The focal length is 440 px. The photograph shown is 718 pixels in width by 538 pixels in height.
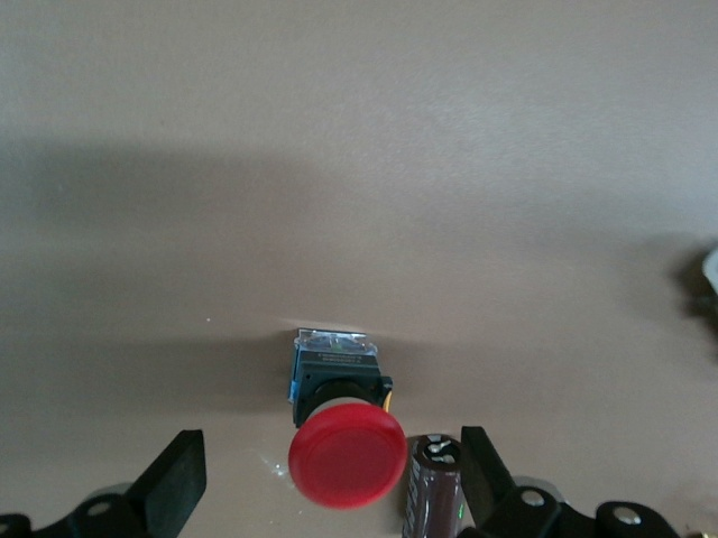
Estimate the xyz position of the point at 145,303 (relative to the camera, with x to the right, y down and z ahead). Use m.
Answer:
(-0.094, 0.013, 0.188)

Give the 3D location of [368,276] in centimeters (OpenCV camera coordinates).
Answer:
(0.3, 0.1, 20.2)

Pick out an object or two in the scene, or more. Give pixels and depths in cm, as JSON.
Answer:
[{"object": "red button", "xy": [347, 453], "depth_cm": 13.6}, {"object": "dark brown cylinder", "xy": [432, 490], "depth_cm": 21.5}]

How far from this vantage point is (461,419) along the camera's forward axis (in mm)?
232

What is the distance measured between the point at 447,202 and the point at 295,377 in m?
0.10

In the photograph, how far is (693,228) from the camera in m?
0.22

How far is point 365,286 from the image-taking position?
203 millimetres

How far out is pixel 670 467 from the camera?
0.876 ft

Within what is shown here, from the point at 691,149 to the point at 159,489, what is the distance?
0.27 metres

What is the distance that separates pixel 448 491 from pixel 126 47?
23.9 centimetres

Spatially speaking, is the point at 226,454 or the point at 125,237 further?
the point at 226,454

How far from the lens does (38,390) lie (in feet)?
0.62

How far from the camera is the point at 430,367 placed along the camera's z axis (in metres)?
0.22

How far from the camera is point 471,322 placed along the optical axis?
8.55 inches

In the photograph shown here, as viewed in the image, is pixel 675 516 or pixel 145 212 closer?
pixel 145 212

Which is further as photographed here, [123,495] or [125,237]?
[125,237]

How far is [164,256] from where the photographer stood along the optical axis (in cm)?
18.4
